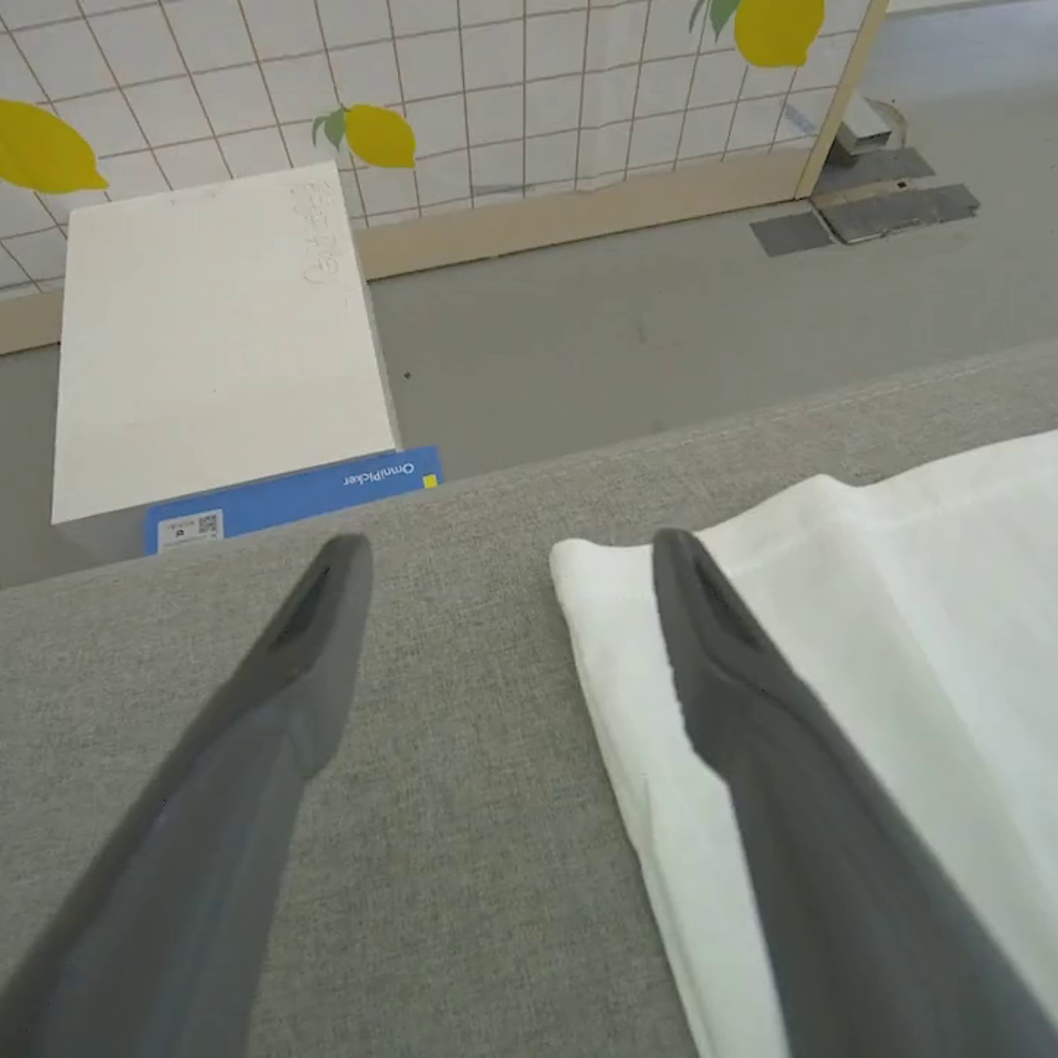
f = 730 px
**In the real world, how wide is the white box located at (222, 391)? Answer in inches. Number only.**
8.9

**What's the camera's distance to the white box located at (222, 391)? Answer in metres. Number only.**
0.504

